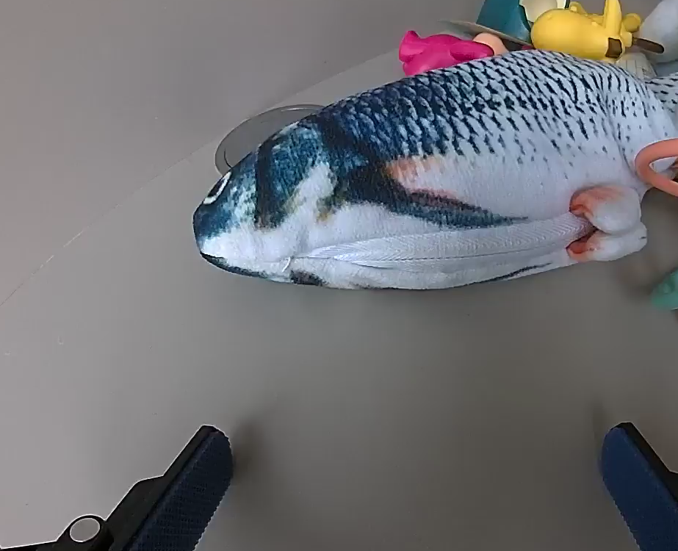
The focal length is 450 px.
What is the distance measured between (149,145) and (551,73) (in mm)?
162

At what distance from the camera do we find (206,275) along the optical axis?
15.3 centimetres

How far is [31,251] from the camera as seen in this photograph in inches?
6.53

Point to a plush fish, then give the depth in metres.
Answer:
(454, 173), 0.108 metres

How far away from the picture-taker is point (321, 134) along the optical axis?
0.11 m

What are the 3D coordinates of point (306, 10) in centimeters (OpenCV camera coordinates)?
(-2.1, -13.2, 20.0)

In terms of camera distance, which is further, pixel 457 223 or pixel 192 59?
pixel 192 59

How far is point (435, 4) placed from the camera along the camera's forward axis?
0.818 feet

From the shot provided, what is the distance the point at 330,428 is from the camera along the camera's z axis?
11.2cm

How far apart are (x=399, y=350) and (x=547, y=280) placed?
5.2 cm

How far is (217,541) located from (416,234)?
91mm

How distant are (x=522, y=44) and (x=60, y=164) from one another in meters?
0.22

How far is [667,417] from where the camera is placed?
9.6 cm

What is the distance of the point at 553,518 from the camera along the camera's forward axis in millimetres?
87

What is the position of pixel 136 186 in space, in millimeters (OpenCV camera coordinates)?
(-94, -42, 192)

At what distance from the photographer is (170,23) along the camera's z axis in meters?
0.16

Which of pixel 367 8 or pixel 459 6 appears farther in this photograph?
pixel 459 6

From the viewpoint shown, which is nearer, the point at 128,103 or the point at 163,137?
the point at 128,103
